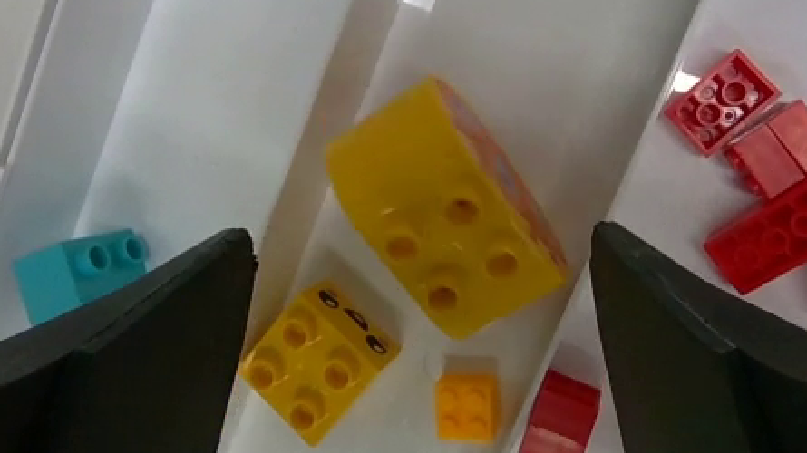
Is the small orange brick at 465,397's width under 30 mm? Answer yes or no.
yes
